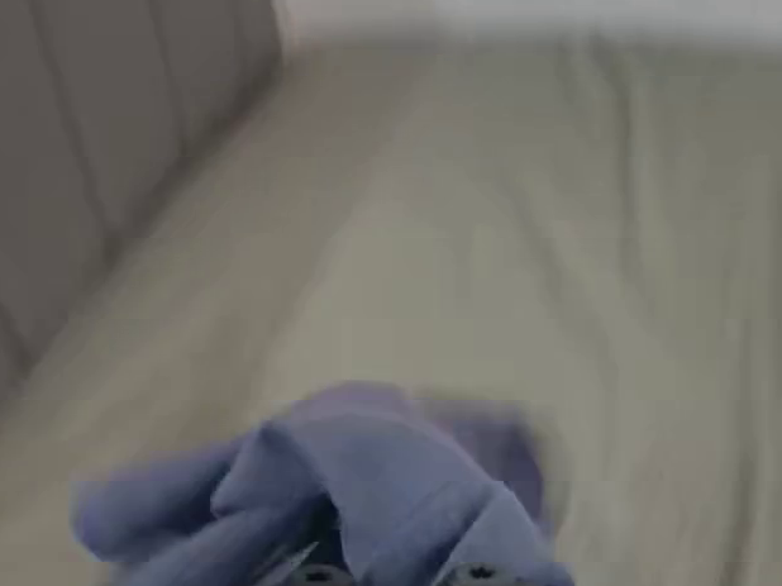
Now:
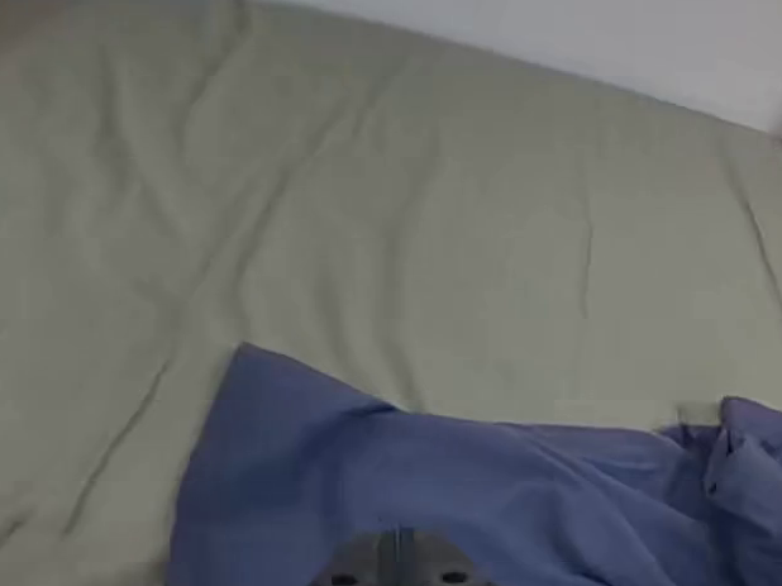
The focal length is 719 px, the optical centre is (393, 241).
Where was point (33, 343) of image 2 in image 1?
out of view
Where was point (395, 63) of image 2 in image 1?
out of view
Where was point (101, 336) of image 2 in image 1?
out of view
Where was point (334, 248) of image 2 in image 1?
out of view
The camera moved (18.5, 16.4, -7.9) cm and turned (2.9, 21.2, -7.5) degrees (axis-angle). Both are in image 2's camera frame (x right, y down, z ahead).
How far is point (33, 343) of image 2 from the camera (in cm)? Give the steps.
Match in image 1: out of view, so can't triangulate
Estimated depth ≈ 42.7 cm
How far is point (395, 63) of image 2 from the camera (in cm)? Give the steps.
Match in image 1: out of view, so can't triangulate
Estimated depth ≈ 101.1 cm
